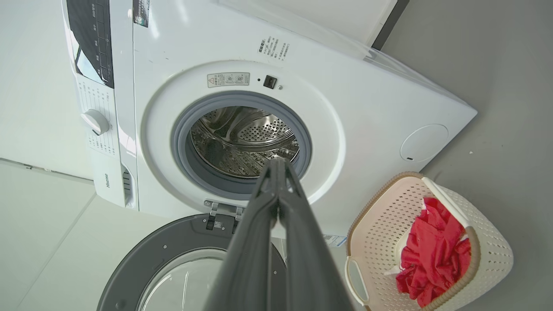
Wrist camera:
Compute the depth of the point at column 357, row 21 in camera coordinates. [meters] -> 0.862 m
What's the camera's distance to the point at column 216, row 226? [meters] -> 0.612 m
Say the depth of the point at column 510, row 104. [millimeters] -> 427 mm
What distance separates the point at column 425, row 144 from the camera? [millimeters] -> 511 mm
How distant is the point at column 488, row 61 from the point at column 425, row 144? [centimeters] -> 25.0 cm
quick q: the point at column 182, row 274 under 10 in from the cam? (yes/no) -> No
